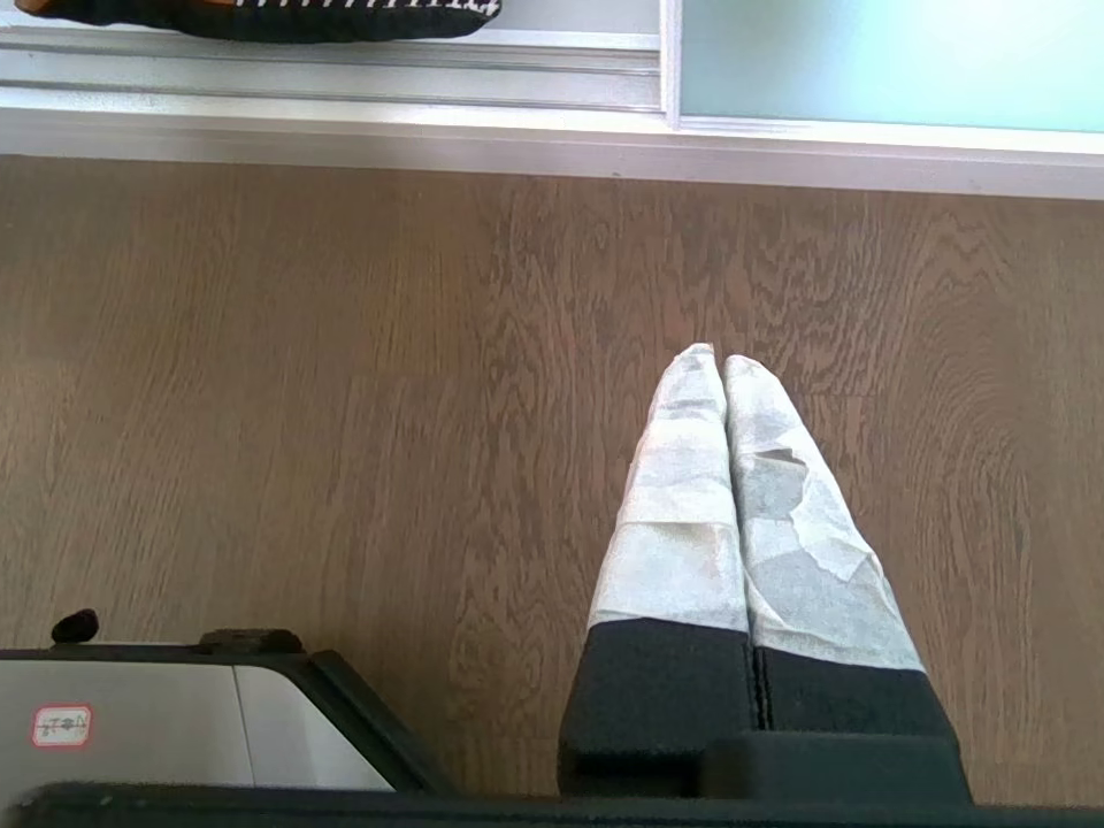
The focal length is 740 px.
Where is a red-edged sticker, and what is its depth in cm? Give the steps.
Location: (60, 720)
Edges: (32, 726), (90, 726)
Size in the image = 90 - 32 = 58 px
True size ≈ 3.2 cm
Distance from the camera = focal length · true size / size in the image = 740 · 3.2 / 58 = 40.8 cm
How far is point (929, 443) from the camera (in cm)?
71.1
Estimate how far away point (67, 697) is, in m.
0.412
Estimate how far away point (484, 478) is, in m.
0.703
